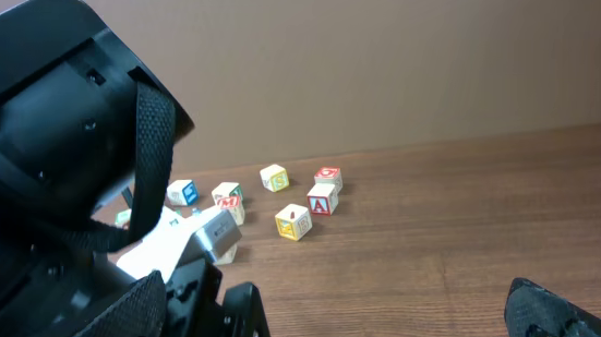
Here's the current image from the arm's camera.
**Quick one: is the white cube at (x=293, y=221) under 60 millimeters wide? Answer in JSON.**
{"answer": true}

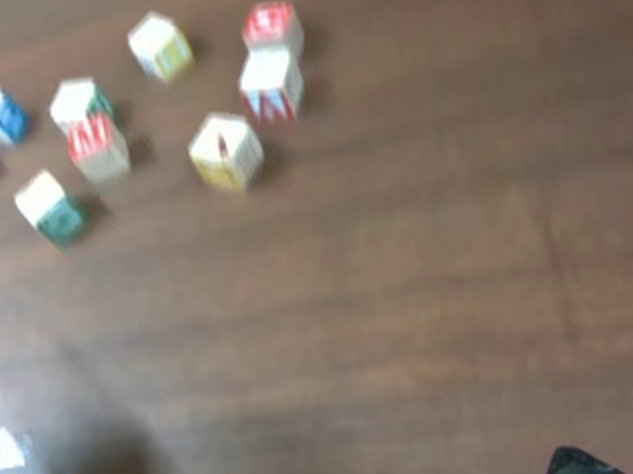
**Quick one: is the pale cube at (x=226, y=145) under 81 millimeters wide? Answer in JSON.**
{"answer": true}

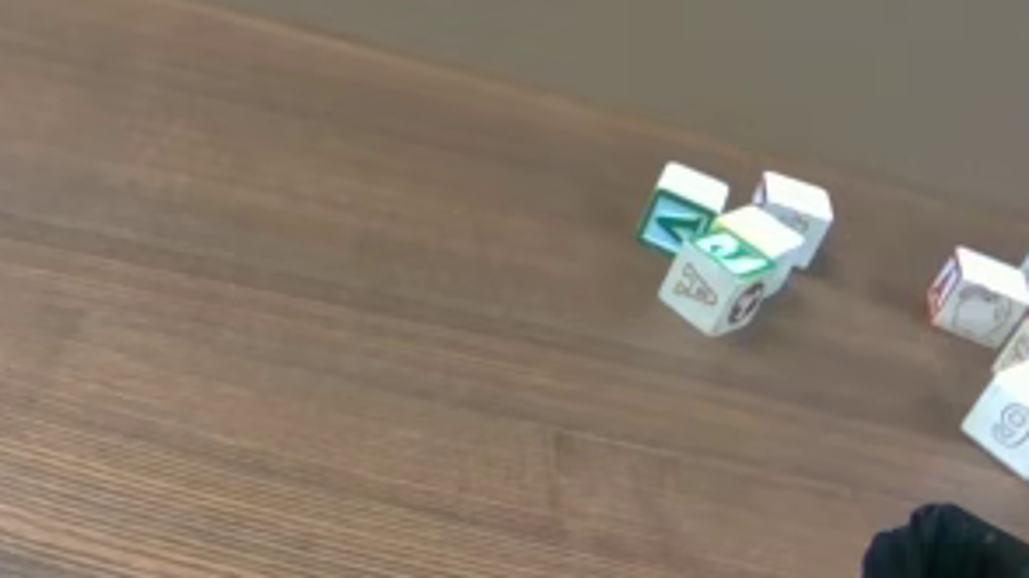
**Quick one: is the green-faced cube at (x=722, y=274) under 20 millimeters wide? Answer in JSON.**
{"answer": false}

